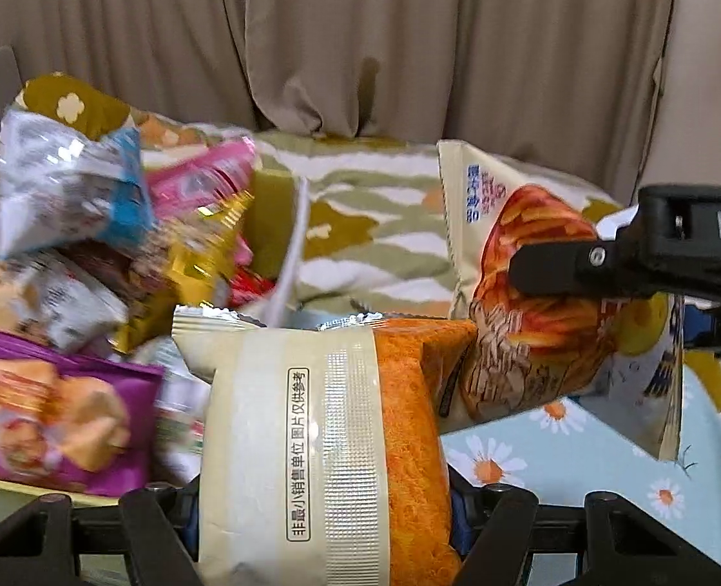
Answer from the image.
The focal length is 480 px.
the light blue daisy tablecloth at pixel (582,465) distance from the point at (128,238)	371 mm.
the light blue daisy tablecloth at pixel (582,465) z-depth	326 mm.
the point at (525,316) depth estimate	169 mm.
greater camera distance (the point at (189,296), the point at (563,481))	The point at (563,481).
